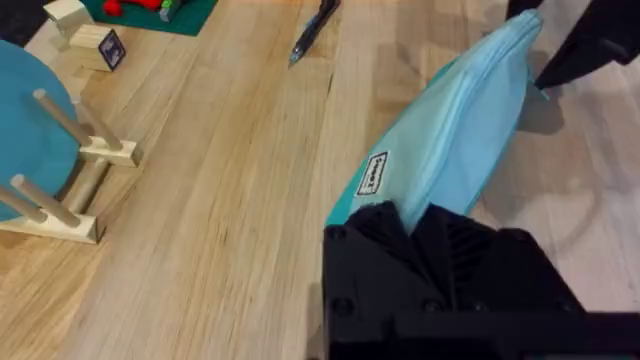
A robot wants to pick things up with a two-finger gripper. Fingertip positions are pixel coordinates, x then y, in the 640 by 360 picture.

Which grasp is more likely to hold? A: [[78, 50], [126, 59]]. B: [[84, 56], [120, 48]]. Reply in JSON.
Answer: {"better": "A", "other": "too_narrow"}

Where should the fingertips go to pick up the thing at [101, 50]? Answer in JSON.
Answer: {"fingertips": [[78, 77], [123, 34]]}

